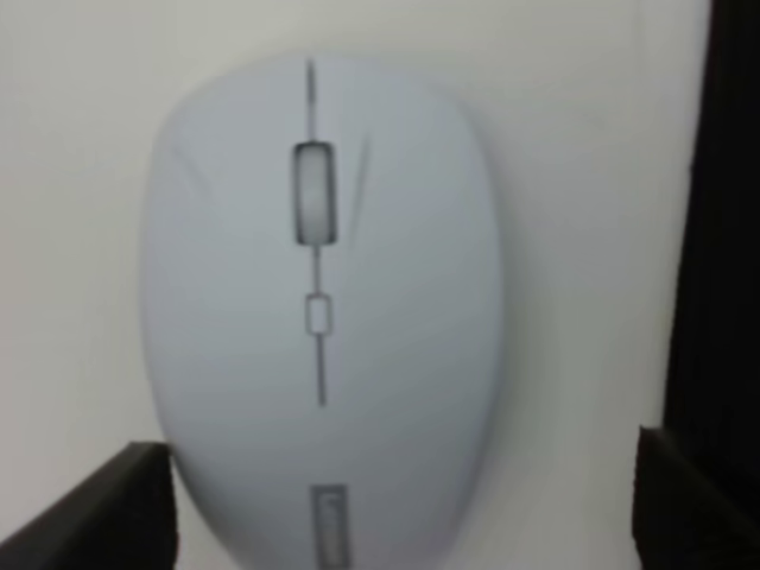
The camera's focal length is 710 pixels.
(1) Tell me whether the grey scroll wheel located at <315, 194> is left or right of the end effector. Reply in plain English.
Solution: For alignment with the grey scroll wheel located at <315, 194>, the direction of travel is left.
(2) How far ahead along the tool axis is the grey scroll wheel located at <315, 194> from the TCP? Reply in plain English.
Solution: Projected onto the approach axis, the distance from the fingertips to the grey scroll wheel located at <315, 194> comes to 0.8 centimeters.
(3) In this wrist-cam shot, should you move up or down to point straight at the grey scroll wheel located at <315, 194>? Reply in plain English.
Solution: Judging by the wrist camera, the tool tip reaches alignment with the grey scroll wheel located at <315, 194> by moving up.
